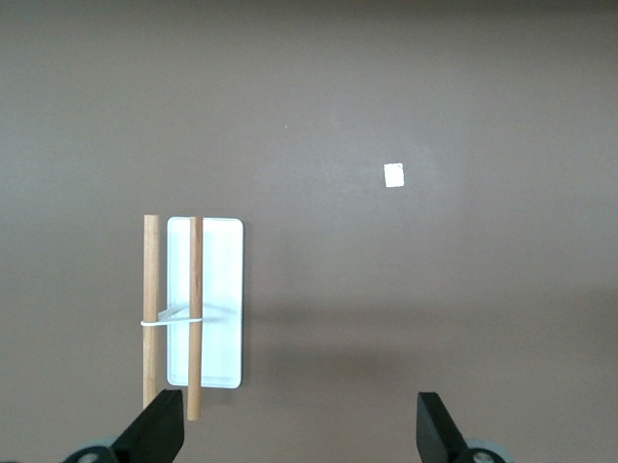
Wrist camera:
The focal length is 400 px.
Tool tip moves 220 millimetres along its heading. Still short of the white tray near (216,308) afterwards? Yep.
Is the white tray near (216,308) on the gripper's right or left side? The white tray near (216,308) is positioned to the gripper's left.
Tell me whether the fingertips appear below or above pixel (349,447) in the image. The fingertips appear above pixel (349,447) in the image.
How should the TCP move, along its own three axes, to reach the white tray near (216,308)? The fingertips will meet the white tray near (216,308) after a gripper-frame move of 145 millimetres left, 54 millimetres down and 388 millimetres forward.
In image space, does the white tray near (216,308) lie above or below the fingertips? The white tray near (216,308) appears above the fingertips in the photo.
